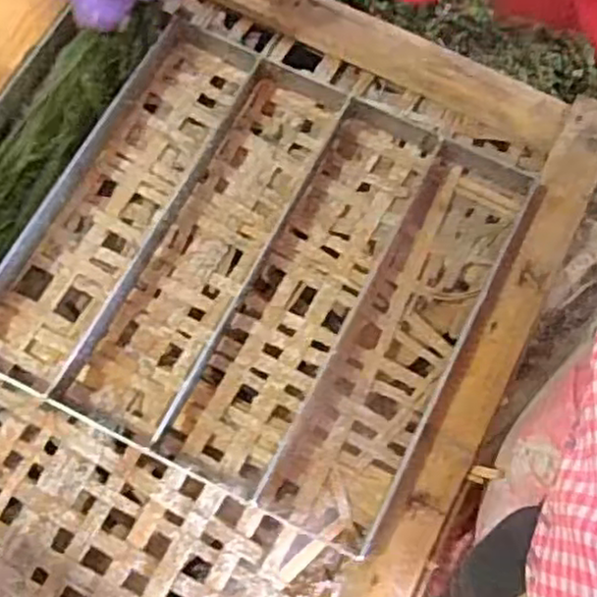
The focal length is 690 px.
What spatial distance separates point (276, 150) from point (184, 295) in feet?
0.353

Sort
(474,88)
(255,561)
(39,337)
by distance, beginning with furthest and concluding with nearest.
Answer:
1. (474,88)
2. (39,337)
3. (255,561)

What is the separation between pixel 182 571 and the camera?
0.348 metres

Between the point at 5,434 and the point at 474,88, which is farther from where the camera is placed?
the point at 474,88

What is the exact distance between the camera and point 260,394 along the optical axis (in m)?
0.379

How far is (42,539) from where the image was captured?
0.352 m

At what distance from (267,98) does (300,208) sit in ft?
0.258

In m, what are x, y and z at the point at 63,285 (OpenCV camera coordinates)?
(-0.134, -0.007, 0.400)

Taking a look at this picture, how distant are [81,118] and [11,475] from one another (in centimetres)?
20.7

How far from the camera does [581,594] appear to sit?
0.224m

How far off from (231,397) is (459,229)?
16.9cm

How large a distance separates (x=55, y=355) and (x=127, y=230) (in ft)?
0.280

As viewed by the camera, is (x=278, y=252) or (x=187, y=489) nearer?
(x=187, y=489)

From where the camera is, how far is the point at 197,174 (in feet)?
1.388

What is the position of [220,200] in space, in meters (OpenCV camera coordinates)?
(-0.046, -0.058, 0.418)

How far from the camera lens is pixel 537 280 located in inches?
15.78

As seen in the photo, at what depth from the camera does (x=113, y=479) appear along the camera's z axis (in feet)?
1.182

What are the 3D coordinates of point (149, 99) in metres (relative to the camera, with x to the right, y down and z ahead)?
(-0.092, -0.123, 0.443)

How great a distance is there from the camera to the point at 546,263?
404mm

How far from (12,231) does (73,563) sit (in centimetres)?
18.5

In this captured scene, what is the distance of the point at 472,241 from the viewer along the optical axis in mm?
416

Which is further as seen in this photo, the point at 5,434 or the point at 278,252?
the point at 278,252

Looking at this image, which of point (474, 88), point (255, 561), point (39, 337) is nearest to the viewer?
point (255, 561)
